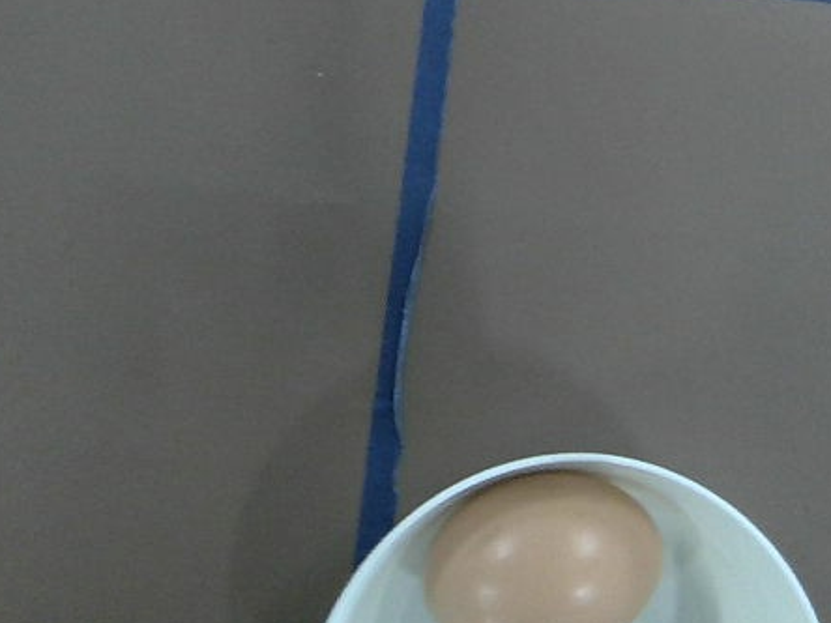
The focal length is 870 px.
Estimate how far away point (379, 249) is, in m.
0.253
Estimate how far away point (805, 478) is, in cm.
25.1
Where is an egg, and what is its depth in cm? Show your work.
Position in the image: (553, 550)
Edge pixels: (429, 552), (661, 552)
Span in pixels = 661 - 429 = 232 px
Actual span ≈ 5.8 cm
Distance = focal length × actual span / span in pixels = 870 × 5.8 / 232 = 21.8 cm
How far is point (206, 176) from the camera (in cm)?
25.2
